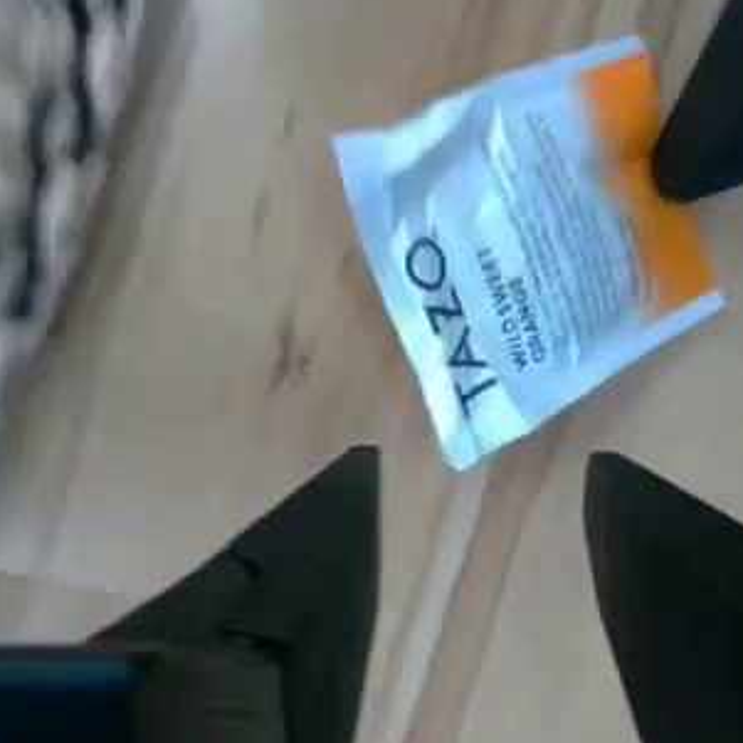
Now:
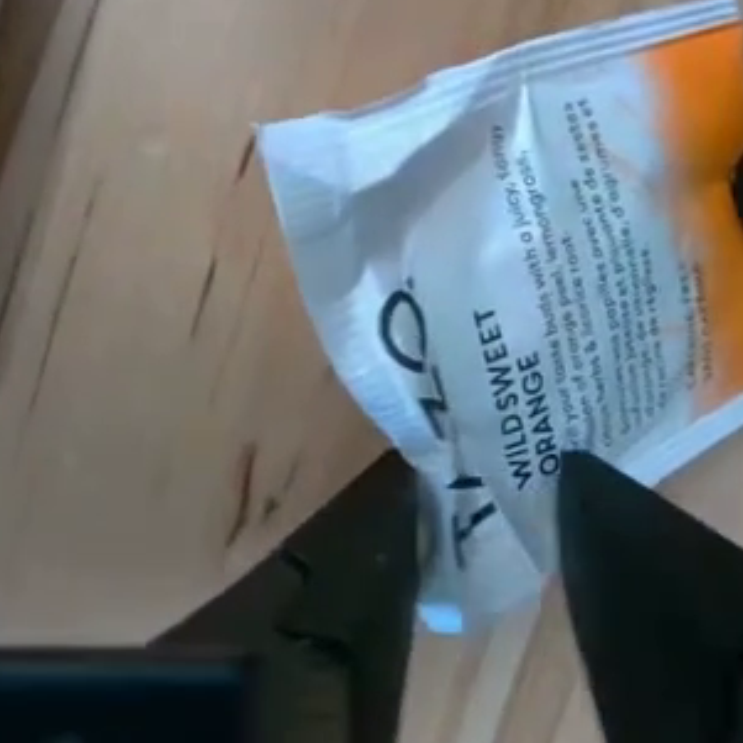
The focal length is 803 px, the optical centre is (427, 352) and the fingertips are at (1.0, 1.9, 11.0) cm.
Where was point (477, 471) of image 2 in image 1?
[483, 357]
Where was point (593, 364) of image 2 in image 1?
[561, 283]
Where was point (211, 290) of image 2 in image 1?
[265, 207]
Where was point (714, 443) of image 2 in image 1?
[660, 343]
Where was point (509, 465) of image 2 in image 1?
[510, 354]
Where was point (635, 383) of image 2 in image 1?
[595, 298]
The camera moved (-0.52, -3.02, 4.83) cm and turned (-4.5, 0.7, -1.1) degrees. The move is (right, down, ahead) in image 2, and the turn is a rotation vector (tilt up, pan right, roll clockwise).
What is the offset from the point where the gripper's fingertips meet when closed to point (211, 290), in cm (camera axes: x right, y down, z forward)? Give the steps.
Match in image 1: (265, 207)
Lens distortion: small
Without the rotation = (265, 207) rotated by (4.5, -0.7, 1.1) degrees = (255, 137)
Disparity in y = 137 - 290 = -153 px
Pixels from centre = 137 - 352 = -215 px
Depth = (focal length · move down - pixels from centre · move ahead) / disparity = (803 · (-3.02) - (-215) · 4.83) / (-153) = (-2425.06 - (-1038.45)) / (-153) = -1386.61 / (-153) = 9.1 cm
Right of the camera = (x - centre x) · depth / focal length = (211 - 427) · 9.1 / 803 = -2.4 cm
Down from the camera = (y - centre y) · depth / focal length = (290 - 352) · 9.1 / 803 = -0.7 cm
From the fingertips = (right, down, depth) - fingertips = (-2.4, -0.7, 9.1) - (1.0, 1.9, 11.0) = (-3.4, -2.6, -1.9) cm
Between the fingers? no
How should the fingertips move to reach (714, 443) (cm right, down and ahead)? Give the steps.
Match in image 1: (660, 343)
Lens distortion: small
Without the rotation = (660, 343) rotated by (4.5, -0.7, 1.1) degrees = (651, 284)
Disparity in y = 284 - 443 = -159 px
Pixels from centre = 284 - 352 = -68 px
Depth = (focal length · move down - pixels from centre · move ahead) / disparity = (803 · (-3.02) - (-68) · 4.83) / (-159) = (-2425.06 - (-328.44)) / (-159) = -2096.62 / (-159) = 13.2 cm
Right of the camera = (x - centre x) · depth / focal length = (714 - 427) · 13.2 / 803 = 4.7 cm
Down from the camera = (y - centre y) · depth / focal length = (443 - 352) · 13.2 / 803 = 1.5 cm
From the fingertips = (right, down, depth) - fingertips = (4.7, 1.5, 13.2) - (1.0, 1.9, 11.0) = (3.7, -0.4, 2.2) cm
Between the fingers? no
